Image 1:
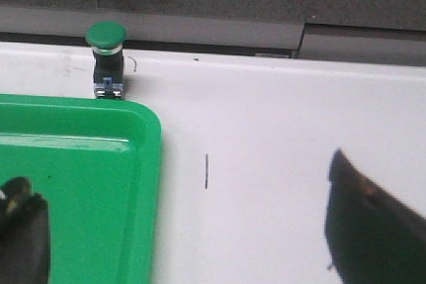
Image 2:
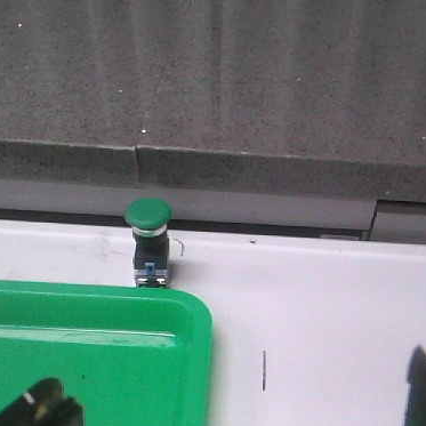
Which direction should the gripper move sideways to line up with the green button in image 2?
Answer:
left
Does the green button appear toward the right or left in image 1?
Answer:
left
